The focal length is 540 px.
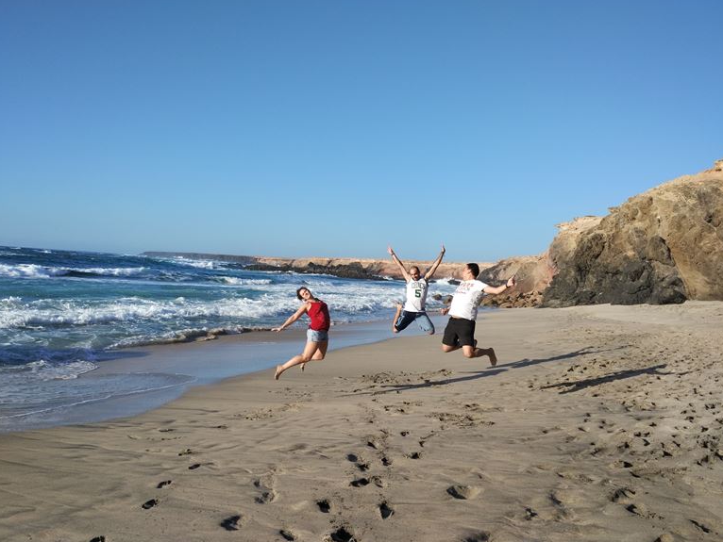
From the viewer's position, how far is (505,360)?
1014 cm

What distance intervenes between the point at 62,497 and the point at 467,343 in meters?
6.02

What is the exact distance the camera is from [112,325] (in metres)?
14.6

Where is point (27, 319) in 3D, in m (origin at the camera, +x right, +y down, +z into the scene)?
(-8.69, 1.26, 13.99)

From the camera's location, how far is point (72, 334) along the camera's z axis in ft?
41.7

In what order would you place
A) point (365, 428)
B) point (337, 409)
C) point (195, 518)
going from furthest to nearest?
point (337, 409)
point (365, 428)
point (195, 518)

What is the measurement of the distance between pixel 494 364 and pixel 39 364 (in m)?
7.78

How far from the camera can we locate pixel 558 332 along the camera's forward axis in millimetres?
14411

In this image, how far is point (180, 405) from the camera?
6739 millimetres

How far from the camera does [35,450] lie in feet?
15.3

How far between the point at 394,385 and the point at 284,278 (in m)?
48.5

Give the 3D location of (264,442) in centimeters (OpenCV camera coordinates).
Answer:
(-88, 157, 491)

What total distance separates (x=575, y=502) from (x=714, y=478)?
1.17 m

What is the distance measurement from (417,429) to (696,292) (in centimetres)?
1849

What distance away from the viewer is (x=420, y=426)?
5.44 meters

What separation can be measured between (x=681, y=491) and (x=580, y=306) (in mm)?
20364

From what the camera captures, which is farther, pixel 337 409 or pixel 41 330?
pixel 41 330

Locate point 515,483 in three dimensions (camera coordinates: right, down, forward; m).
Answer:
(1.10, 1.51, 3.84)

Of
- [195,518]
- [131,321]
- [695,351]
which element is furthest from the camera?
[131,321]

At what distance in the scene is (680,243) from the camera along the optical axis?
19.9 metres

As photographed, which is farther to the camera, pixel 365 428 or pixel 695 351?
pixel 695 351

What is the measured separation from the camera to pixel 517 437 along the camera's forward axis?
4.99 m

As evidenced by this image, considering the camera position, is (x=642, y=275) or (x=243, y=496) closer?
(x=243, y=496)
